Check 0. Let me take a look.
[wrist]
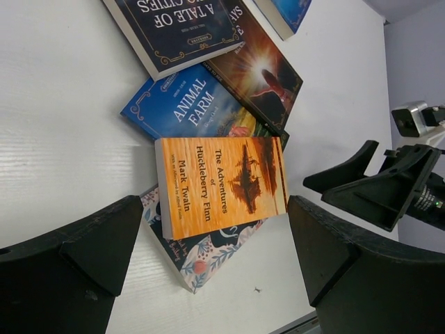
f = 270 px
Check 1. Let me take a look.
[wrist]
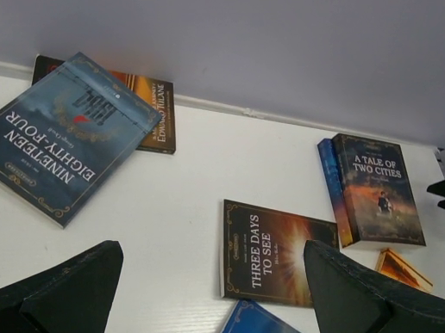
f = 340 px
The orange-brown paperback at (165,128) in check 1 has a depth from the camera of 19.9 inches.
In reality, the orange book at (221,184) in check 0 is 4.1 inches wide.
